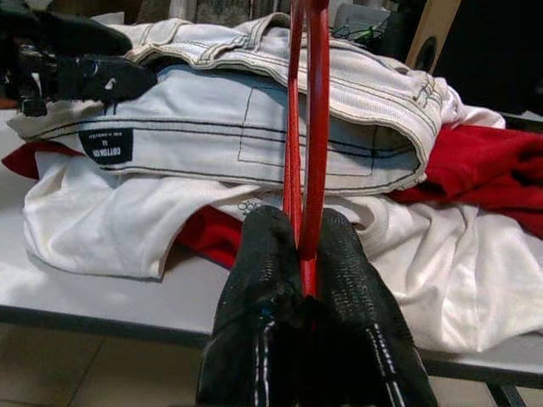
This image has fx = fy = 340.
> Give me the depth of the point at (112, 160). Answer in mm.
223 mm
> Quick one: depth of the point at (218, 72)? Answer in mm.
222 mm
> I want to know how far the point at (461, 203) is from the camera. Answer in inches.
8.3 in
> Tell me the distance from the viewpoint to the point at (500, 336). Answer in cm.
18.1 cm
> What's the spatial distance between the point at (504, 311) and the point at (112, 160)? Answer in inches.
9.9 in
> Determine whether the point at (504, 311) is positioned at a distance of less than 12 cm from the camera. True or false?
false
